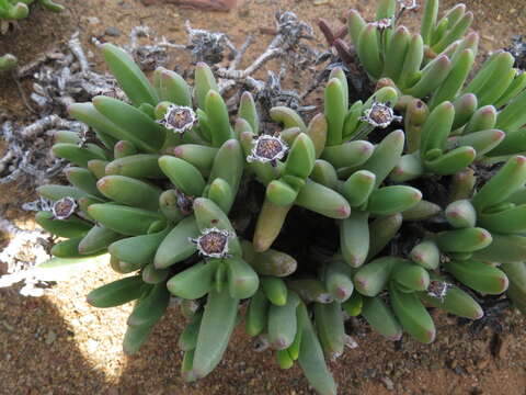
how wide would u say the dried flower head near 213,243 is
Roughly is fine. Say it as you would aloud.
Seventeen millimetres

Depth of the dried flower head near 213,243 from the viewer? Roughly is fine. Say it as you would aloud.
Three hundred thirty-five millimetres

